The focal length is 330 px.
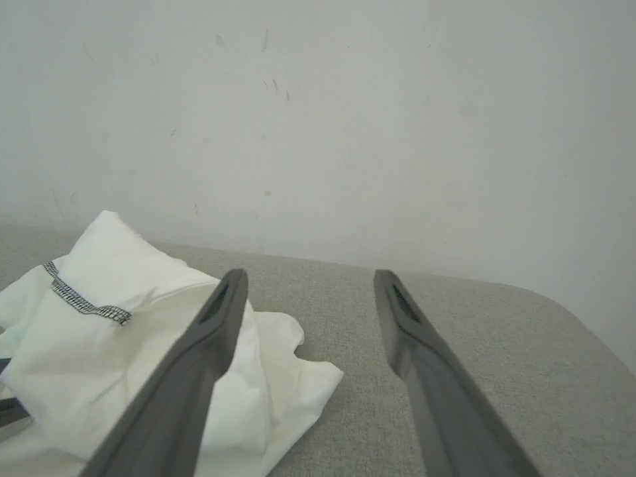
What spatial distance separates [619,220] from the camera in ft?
1.751

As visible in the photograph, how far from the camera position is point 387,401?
24.4cm

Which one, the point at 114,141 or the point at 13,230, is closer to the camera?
the point at 13,230

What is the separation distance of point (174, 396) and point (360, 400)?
205 mm

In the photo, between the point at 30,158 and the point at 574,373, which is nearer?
the point at 574,373

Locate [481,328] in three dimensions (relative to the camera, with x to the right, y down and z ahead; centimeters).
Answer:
(17.4, 9.5, 34.8)

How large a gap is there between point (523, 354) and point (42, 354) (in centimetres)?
37.9

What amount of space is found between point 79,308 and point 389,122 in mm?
442

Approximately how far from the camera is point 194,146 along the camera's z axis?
51.9cm

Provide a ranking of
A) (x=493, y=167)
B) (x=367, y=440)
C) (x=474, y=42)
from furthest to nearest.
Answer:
(x=493, y=167) > (x=474, y=42) > (x=367, y=440)

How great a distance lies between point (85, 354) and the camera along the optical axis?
165 millimetres

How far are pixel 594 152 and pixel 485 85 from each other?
0.205 metres

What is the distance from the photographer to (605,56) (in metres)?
0.427

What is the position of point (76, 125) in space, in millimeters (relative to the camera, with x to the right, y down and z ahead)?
(-391, -183, 512)

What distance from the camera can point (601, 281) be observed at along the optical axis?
590 mm

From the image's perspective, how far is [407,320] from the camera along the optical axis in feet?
0.276

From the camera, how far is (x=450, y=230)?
561 millimetres

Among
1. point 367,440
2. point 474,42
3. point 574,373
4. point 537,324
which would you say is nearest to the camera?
point 367,440

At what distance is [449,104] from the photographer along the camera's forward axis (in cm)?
46.9

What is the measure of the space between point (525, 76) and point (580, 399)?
0.404 metres

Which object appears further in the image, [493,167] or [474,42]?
[493,167]

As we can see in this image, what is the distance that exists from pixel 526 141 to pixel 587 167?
4.37 inches

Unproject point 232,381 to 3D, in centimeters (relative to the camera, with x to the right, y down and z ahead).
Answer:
(-4.6, 7.7, 17.4)
